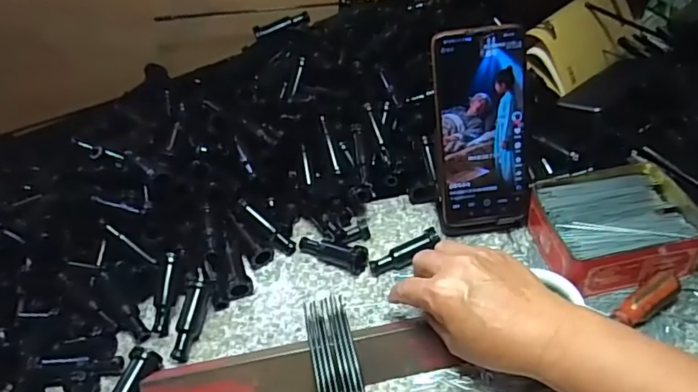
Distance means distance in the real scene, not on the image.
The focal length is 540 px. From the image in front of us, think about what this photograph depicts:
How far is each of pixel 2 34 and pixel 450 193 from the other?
570 millimetres

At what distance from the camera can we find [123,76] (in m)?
0.717

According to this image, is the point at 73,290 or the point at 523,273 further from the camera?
the point at 73,290

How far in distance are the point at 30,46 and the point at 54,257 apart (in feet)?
1.049

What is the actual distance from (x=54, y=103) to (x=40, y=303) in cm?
34.4

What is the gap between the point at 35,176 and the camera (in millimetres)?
618

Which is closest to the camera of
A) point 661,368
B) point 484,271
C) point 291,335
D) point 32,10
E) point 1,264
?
point 661,368

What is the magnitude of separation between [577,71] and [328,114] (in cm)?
27.9

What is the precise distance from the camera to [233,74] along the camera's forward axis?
66.0cm

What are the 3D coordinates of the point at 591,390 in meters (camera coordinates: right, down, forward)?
(0.141, 0.112, 0.295)

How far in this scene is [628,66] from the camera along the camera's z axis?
58.3 centimetres

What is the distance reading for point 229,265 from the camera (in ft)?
1.599

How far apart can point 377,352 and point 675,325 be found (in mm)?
237

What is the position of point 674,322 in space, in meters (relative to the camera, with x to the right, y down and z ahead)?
(0.259, 0.100, 0.404)

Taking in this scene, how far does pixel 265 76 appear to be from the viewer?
65.1 centimetres

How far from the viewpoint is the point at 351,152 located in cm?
56.1

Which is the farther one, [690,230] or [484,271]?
[690,230]

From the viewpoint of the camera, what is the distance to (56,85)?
72.3 centimetres

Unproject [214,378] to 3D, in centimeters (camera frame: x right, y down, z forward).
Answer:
(-9.8, 13.6, 40.3)

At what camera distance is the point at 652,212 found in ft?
1.510

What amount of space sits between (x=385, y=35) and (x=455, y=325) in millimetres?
362

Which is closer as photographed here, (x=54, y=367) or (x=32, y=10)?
(x=54, y=367)

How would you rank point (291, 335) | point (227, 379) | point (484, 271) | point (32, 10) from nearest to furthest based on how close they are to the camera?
point (484, 271) < point (227, 379) < point (291, 335) < point (32, 10)
